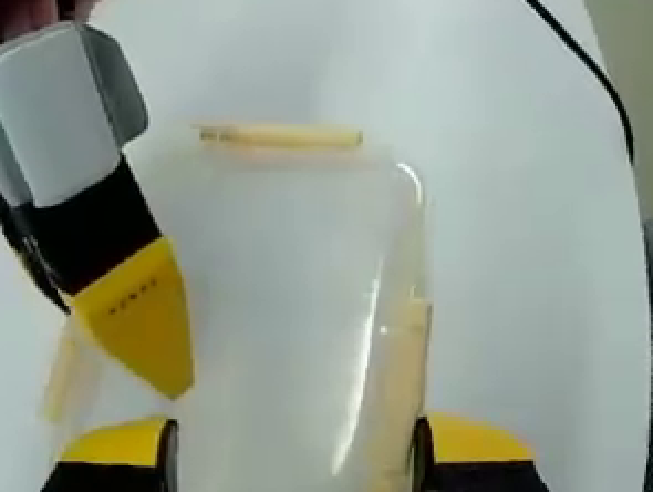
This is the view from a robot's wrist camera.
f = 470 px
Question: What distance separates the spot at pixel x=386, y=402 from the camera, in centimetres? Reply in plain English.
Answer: Around 19.1 cm.

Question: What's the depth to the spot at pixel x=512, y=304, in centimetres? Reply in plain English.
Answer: The camera is 19.8 cm from the spot at pixel x=512, y=304.

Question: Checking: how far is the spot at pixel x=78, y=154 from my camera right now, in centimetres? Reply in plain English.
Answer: Estimated at 8.4 cm.

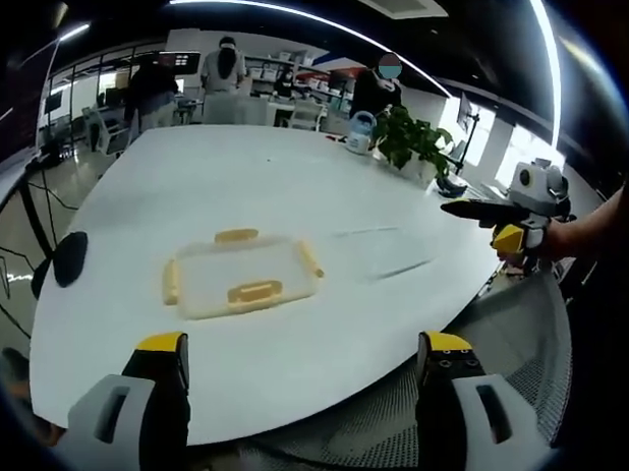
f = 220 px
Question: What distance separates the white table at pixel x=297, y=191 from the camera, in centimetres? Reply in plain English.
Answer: Around 47.6 cm.

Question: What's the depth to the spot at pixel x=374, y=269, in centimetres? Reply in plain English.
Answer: The camera is 32.5 cm from the spot at pixel x=374, y=269.

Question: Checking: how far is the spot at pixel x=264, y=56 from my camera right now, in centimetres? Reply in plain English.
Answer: Estimated at 370.5 cm.

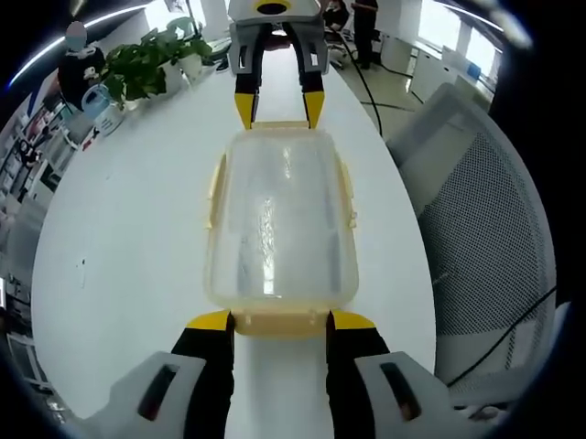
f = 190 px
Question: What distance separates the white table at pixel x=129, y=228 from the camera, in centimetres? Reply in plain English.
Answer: Around 24.1 cm.

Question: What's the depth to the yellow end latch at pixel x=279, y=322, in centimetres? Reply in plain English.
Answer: The camera is 10.7 cm from the yellow end latch at pixel x=279, y=322.

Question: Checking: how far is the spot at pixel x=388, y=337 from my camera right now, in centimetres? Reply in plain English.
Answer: Estimated at 16.4 cm.

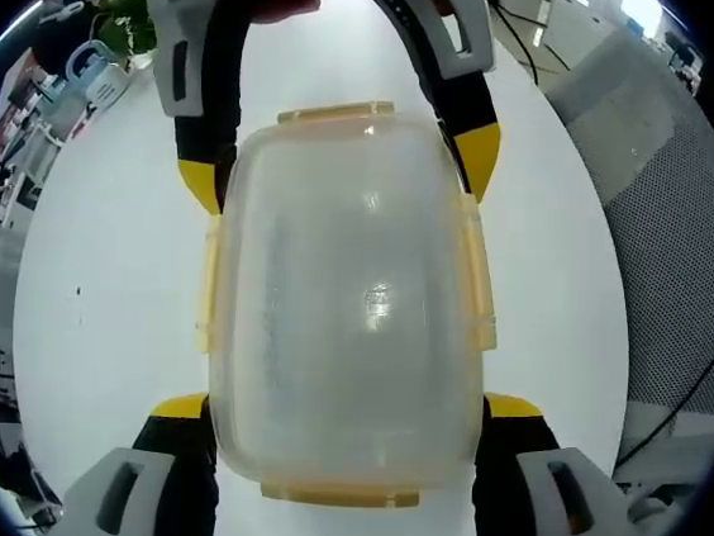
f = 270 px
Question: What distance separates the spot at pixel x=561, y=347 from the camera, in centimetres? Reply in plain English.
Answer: Around 14.1 cm.

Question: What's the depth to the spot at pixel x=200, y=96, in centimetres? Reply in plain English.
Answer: The camera is 7.7 cm from the spot at pixel x=200, y=96.

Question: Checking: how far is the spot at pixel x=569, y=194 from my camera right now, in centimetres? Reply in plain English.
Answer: Estimated at 17.2 cm.

